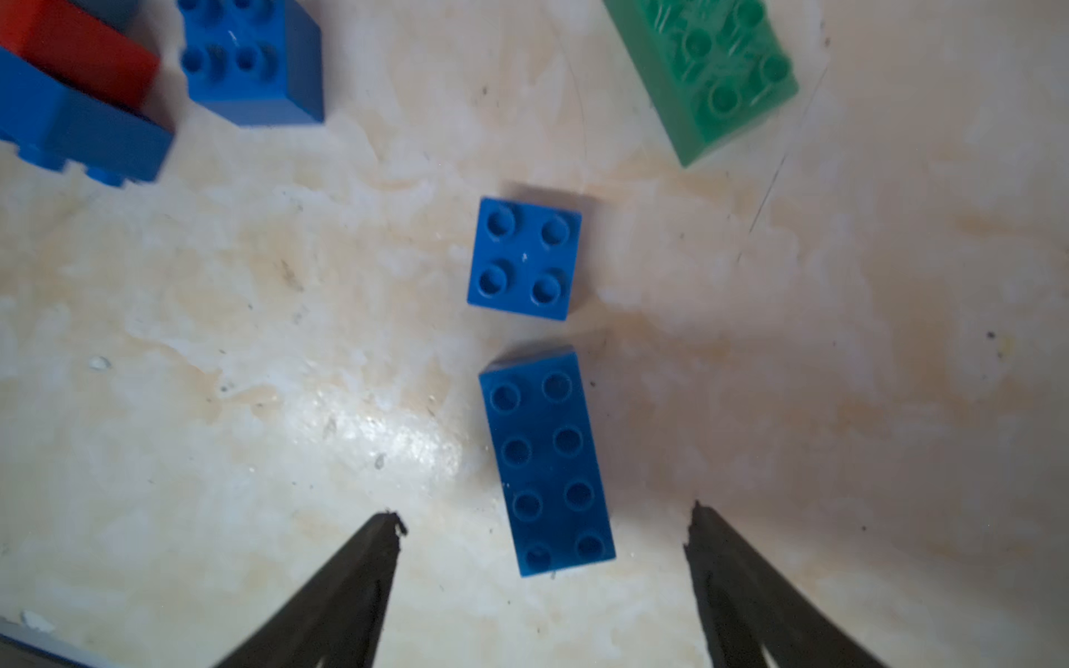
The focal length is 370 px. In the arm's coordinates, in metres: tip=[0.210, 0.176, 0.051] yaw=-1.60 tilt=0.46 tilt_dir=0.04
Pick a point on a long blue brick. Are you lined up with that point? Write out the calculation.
Long blue brick: pixel (547, 462)
Where the gripper would land: (542, 498)
Gap right in the image ≈ 0.002 m
Gap up in the image ≈ 0.011 m
Image right, in the arm's axes = (cos(yaw), sin(yaw)) = (cos(-1.60), sin(-1.60)) = (-0.029, -1.000)
Image up, in the arm's axes = (-sin(yaw), cos(yaw)) = (1.000, -0.029)
Move = gap right · image right + gap up · image up = 0.002 · (-0.029, -1.000) + 0.011 · (1.000, -0.029) = (0.011, -0.002) m
Goal = tip + move = (0.210, 0.176) + (0.011, -0.002) = (0.221, 0.174) m
Length of the move = √(0.011² + (-0.002)²) = 0.011 m
Lined up (within 0.02 m)? 0.011 < 0.02, so yes
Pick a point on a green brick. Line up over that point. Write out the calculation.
Green brick: pixel (712, 69)
Where the gripper would land: (542, 498)
Gap right in the image ≈ 0.050 m
Gap up in the image ≈ 0.125 m
Image right, in the arm's axes = (cos(yaw), sin(yaw)) = (cos(-1.60), sin(-1.60)) = (-0.029, -1.000)
Image up, in the arm's axes = (-sin(yaw), cos(yaw)) = (1.000, -0.029)
Move = gap right · image right + gap up · image up = 0.050 · (-0.029, -1.000) + 0.125 · (1.000, -0.029) = (0.124, -0.054) m
Goal = tip + move = (0.210, 0.176) + (0.124, -0.054) = (0.334, 0.122) m
Length of the move = √(0.124² + (-0.054)²) = 0.135 m
Lined up before moving (within 0.02 m)? 0.135 ≥ 0.02, so no
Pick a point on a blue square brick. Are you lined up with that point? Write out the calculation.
Blue square brick: pixel (524, 258)
Where the gripper would land: (542, 498)
Gap right in the image ≈ -0.007 m
Gap up in the image ≈ 0.072 m
Image right, in the arm's axes = (cos(yaw), sin(yaw)) = (cos(-1.60), sin(-1.60)) = (-0.029, -1.000)
Image up, in the arm's axes = (-sin(yaw), cos(yaw)) = (1.000, -0.029)
Move = gap right · image right + gap up · image up = -0.007 · (-0.029, -1.000) + 0.072 · (1.000, -0.029) = (0.072, 0.005) m
Goal = tip + move = (0.210, 0.176) + (0.072, 0.005) = (0.282, 0.181) m
Length of the move = √(0.072² + 0.005²) = 0.072 m
Lined up (within 0.02 m)? 0.072 ≥ 0.02, so no
